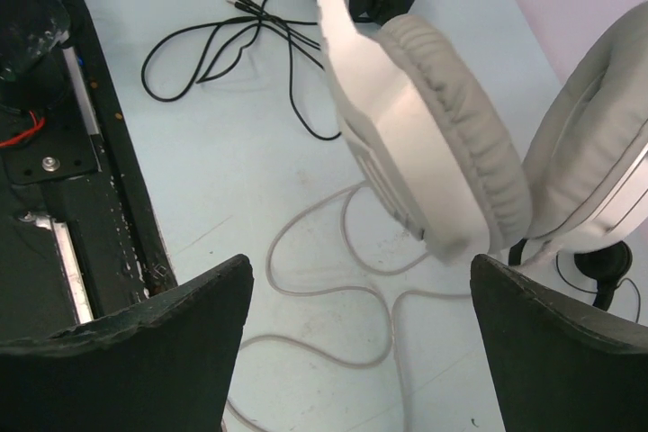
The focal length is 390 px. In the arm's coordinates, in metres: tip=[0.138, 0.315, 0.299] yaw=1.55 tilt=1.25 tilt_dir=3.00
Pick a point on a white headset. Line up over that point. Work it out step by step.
White headset: pixel (637, 114)
Spot straight below the gripper: (270, 323)
Offset right in the picture ≈ 0.091 m
Offset up in the picture ≈ 0.050 m
Picture right, in the arm's axes = (cos(yaw), sin(yaw)) = (cos(1.55), sin(1.55)) = (0.021, 1.000)
Picture up, in the arm's axes = (-sin(yaw), cos(yaw)) = (-1.000, 0.021)
Move = offset right × picture right + offset up × picture up = 0.091 × (0.021, 1.000) + 0.050 × (-1.000, 0.021) = (-0.048, 0.092) m
New position = tip + move = (0.138, 0.315) + (-0.048, 0.092) = (0.090, 0.407) m
Length of the move = √((-0.048)² + 0.092²) = 0.104 m
Lined up before the move (within 0.02 m)? 0.104 ≥ 0.02, so no
